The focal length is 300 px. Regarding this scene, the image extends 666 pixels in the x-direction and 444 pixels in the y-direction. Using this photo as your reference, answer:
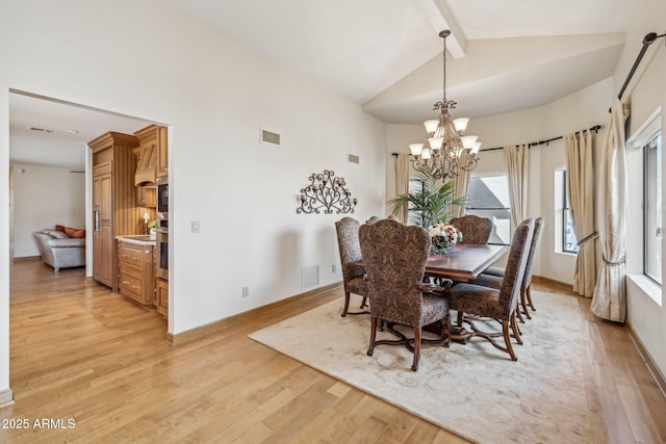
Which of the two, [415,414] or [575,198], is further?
[575,198]

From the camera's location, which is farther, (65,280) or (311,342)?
(65,280)

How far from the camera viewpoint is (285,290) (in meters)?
3.94

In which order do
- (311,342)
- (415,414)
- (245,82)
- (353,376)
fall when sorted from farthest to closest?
(245,82) > (311,342) > (353,376) > (415,414)

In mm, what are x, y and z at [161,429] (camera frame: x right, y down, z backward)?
(-965, 1173, -1675)

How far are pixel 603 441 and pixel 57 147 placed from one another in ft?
28.0

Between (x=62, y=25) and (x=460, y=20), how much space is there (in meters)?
3.89

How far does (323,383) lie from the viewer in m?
2.15

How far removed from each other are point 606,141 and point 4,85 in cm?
535

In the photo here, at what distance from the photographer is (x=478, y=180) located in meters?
5.77

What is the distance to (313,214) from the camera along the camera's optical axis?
434 cm

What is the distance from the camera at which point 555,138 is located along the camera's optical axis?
4750 millimetres

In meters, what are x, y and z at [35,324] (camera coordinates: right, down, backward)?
(-3.22, 1.12, -3.22)

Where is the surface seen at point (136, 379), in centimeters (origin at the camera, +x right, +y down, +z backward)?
(-145, 116, -219)

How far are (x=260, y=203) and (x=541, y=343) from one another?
10.5 ft

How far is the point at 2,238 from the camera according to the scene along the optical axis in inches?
75.6

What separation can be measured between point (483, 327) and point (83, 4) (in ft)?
14.9

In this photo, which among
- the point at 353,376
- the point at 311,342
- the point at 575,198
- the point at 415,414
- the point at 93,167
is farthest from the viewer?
the point at 93,167

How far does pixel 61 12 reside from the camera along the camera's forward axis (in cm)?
214

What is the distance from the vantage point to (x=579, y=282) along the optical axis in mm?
4258

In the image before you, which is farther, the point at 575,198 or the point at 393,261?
the point at 575,198

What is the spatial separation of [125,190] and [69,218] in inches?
230

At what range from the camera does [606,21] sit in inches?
120
